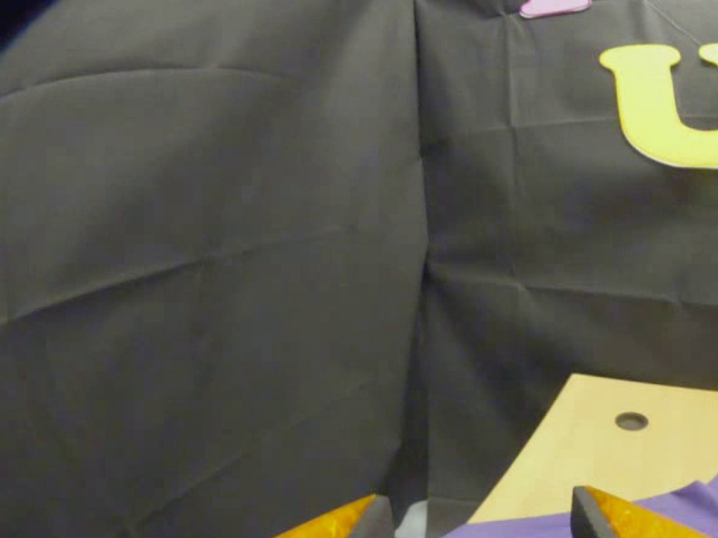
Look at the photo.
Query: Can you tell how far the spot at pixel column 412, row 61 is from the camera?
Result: 98.8 cm
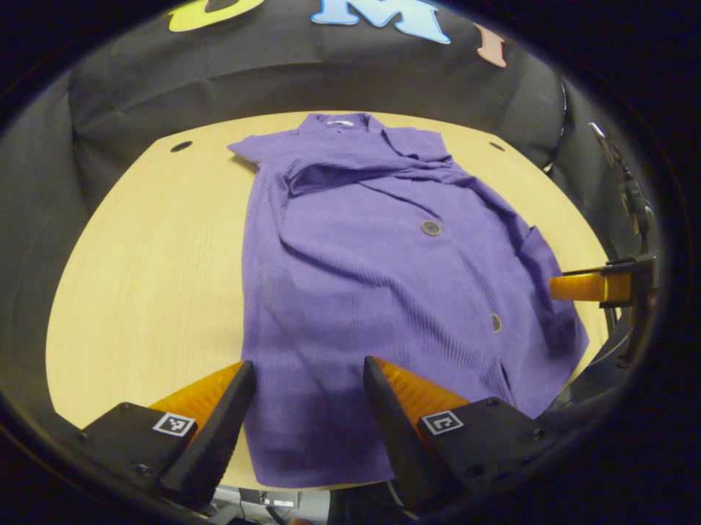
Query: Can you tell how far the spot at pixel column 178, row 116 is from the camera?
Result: 40.7 cm
